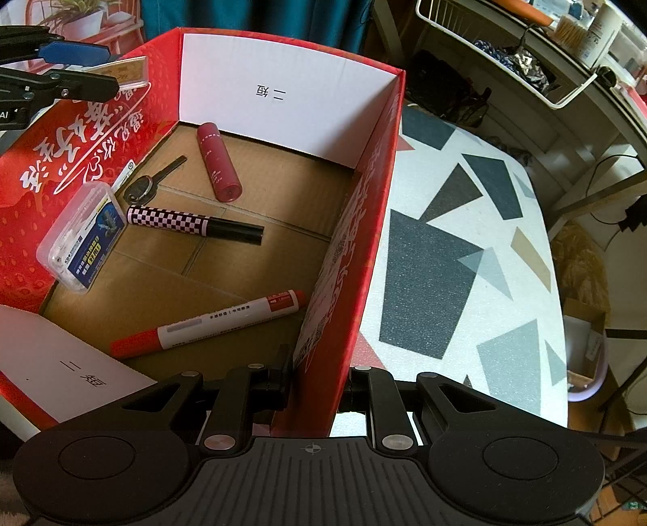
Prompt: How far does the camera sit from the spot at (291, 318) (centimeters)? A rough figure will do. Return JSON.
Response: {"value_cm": 21}

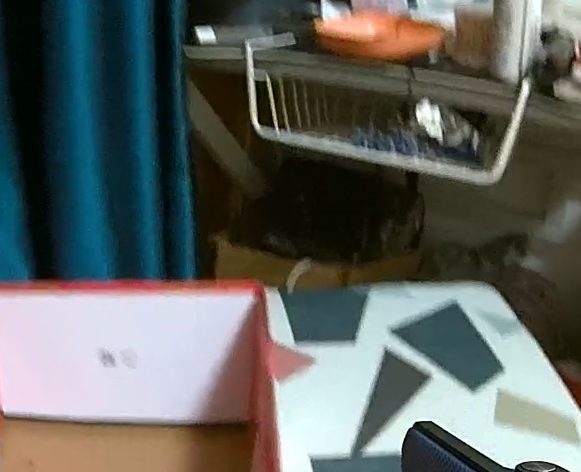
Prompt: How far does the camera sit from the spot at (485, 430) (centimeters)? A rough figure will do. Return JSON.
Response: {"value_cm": 49}

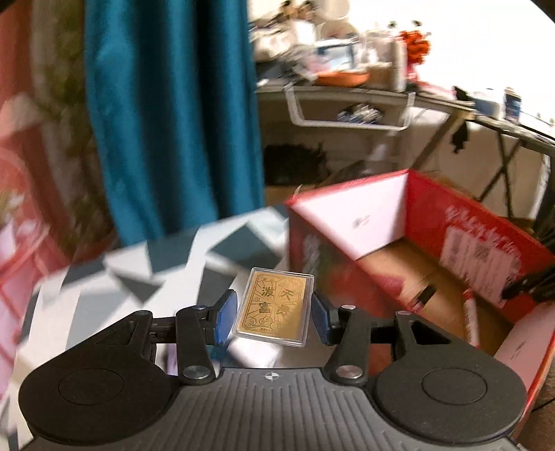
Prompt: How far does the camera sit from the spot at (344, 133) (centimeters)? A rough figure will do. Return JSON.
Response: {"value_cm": 123}

